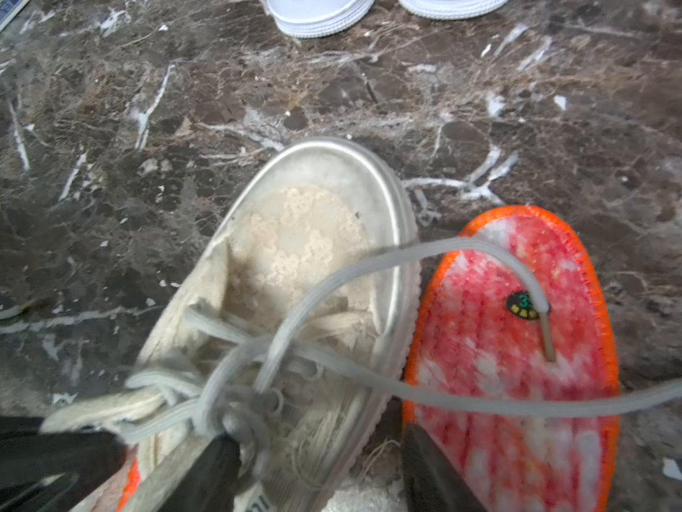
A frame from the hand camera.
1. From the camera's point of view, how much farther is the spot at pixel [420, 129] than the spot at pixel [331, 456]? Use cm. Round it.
8
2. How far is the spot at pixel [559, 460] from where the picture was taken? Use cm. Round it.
11
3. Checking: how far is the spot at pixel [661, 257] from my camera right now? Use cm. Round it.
15
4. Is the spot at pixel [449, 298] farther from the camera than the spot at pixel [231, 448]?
yep
